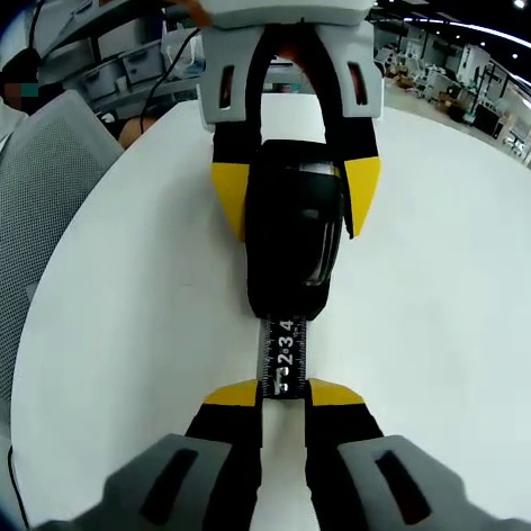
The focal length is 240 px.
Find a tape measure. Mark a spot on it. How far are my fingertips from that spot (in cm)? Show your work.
Where the fingertips would meet: at (292, 378), depth ≈ 12.5 cm
Tape measure: at (285, 334), depth ≈ 12.5 cm
Forward = object depth - fingertip depth = 12.5 - 12.5 = 0.0 cm
Right of the fingertips ≈ -0.4 cm
Down from the fingertips ≈ -2.6 cm
Distance = sqrt(forward^2 + right^2 + down^2) = sqrt(0.0^2 + (-0.4)^2 + (-2.6)^2) = 2.6 cm
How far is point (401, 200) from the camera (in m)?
0.217
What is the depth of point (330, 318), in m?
0.149
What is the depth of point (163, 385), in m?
0.121
